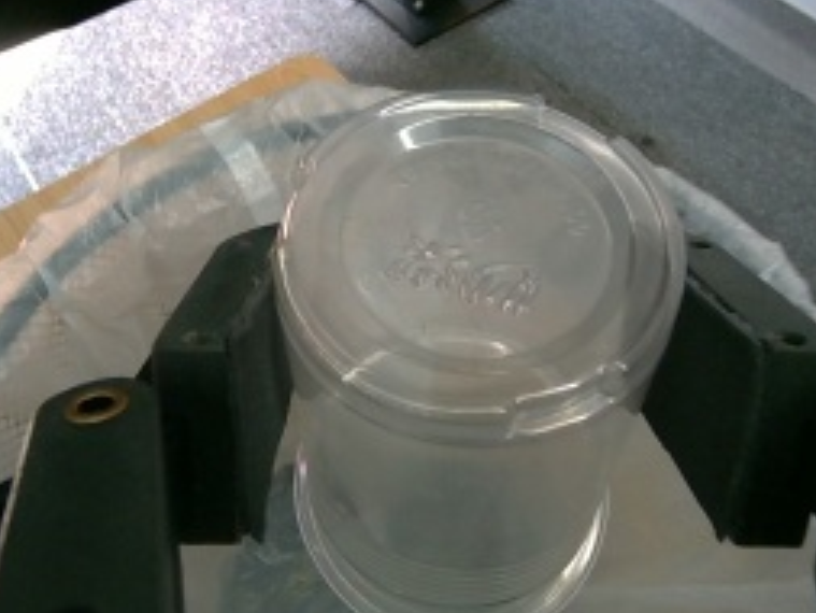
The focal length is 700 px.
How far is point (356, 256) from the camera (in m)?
0.087
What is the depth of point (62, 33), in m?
1.580
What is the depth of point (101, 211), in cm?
19.4
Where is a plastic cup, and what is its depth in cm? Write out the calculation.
Position in the image: (478, 272)
Opposite edges: (291, 359), (656, 359)
Apparent span = 656 − 291 = 365 px
Actual span ≈ 4.3 cm
Depth = focal length × actual span / apparent span = 700 × 4.3 / 365 = 8.2 cm
